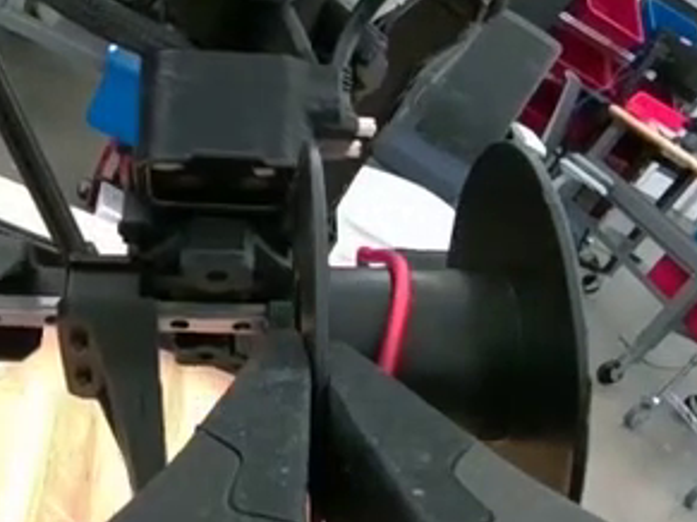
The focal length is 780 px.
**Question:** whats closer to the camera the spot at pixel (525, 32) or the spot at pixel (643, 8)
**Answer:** The spot at pixel (525, 32)

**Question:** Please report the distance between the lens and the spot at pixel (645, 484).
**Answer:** 2.96 metres

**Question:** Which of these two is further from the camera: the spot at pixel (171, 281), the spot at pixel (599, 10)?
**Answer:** The spot at pixel (599, 10)

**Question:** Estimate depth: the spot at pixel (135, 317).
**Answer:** 0.22 metres

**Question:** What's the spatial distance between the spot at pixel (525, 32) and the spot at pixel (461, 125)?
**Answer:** 0.42 metres

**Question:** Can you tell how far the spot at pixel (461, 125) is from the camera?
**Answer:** 3.10 metres

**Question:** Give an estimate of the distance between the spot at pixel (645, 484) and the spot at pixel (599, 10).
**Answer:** 2.74 metres

